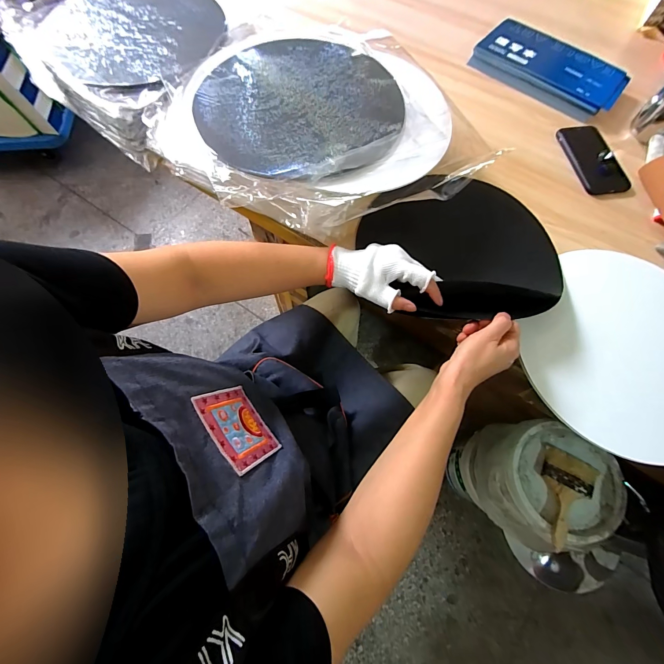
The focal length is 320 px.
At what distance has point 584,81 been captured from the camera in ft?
1.935

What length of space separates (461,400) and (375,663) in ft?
3.521

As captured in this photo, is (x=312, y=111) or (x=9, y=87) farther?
(x=9, y=87)

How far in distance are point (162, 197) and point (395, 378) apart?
1500mm

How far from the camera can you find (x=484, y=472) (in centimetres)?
83.0

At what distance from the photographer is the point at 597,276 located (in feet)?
1.580

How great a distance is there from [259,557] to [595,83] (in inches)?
35.17

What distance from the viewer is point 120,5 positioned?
56.0 cm

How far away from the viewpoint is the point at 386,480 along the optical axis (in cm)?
34.0

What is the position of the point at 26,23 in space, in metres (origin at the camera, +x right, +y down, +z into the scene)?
(-0.511, -0.516, 0.534)

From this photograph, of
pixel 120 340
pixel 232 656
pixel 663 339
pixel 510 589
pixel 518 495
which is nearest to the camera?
pixel 232 656

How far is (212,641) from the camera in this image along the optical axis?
175 mm

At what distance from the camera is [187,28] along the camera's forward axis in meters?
0.543

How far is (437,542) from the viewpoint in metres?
1.055

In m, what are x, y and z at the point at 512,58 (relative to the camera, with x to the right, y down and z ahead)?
(0.351, -0.532, 0.622)

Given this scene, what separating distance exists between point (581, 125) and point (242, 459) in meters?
0.785

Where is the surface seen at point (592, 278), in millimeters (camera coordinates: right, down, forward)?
(392, -81, 482)

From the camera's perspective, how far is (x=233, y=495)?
24.8cm

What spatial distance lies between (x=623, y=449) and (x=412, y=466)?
27.9 centimetres

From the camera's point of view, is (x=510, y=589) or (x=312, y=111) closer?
(x=312, y=111)

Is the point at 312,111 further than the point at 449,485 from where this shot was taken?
No

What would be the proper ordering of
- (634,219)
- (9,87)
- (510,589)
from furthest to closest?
(9,87), (510,589), (634,219)

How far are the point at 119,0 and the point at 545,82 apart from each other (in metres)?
0.792
